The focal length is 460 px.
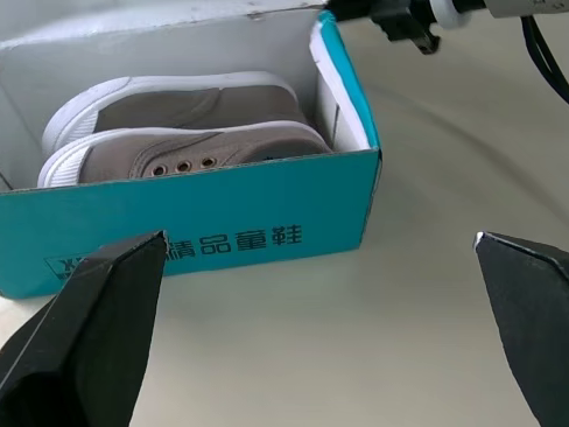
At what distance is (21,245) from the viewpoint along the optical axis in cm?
19.6

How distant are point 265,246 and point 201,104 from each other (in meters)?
0.088

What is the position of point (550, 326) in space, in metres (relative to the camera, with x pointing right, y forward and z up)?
(0.044, 0.075, -0.019)

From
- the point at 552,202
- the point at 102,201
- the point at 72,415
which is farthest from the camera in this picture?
the point at 552,202

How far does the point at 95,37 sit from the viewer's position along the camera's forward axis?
0.261 metres

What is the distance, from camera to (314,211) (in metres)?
0.210

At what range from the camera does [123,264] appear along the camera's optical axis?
0.254 feet

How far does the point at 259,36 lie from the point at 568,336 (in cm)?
24.3

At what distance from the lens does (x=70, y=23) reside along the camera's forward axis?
0.264 metres

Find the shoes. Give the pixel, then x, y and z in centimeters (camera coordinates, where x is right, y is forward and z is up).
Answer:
(185,137), at (-4.7, 22.2, 3.6)

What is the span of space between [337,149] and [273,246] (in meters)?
0.064

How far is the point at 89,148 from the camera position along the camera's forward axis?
0.708ft

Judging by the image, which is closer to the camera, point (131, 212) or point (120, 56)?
point (131, 212)

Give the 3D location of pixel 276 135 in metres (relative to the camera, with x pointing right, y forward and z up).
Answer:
(-0.004, 0.224, 0.037)

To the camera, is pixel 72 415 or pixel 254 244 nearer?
pixel 72 415

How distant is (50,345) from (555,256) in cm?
8.1

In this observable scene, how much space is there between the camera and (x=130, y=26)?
0.864ft

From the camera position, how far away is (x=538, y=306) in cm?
7.9
